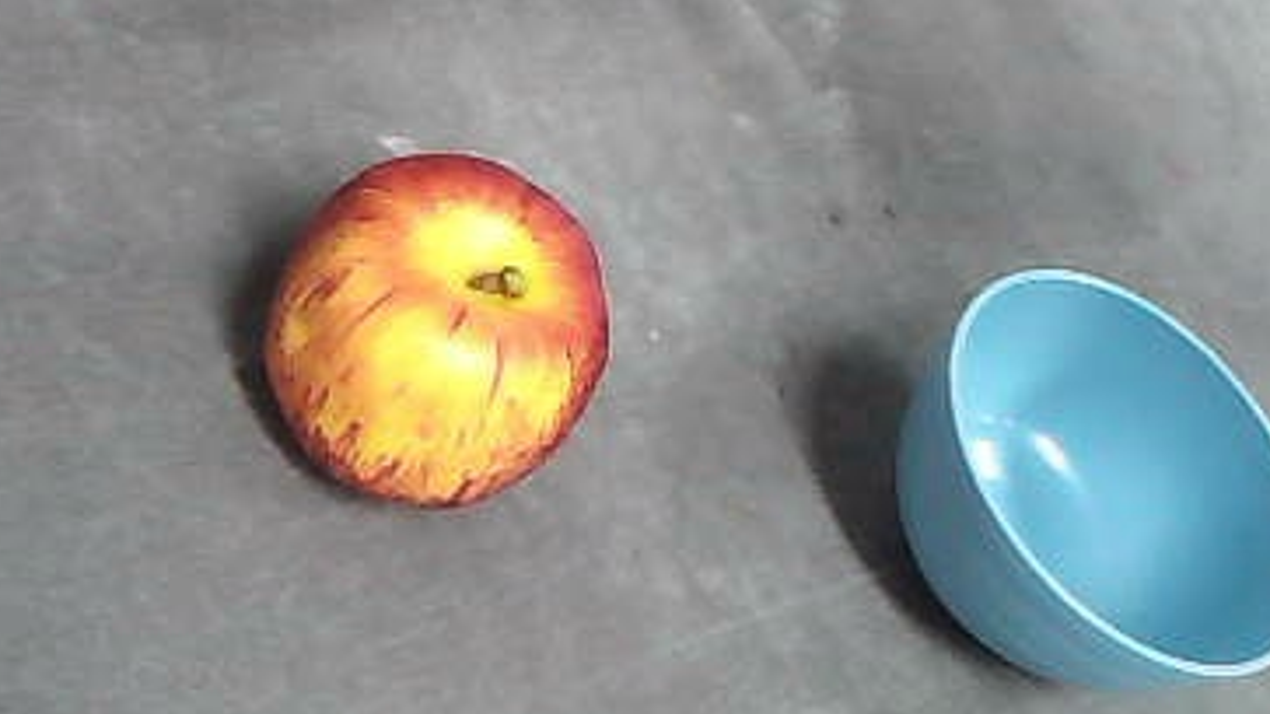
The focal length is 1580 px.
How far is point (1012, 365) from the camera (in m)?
0.460
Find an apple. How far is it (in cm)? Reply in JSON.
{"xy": [439, 309], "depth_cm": 32.6}
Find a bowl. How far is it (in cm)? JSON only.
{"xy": [1107, 519], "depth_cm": 47.3}
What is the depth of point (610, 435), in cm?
41.7
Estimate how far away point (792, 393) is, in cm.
45.7
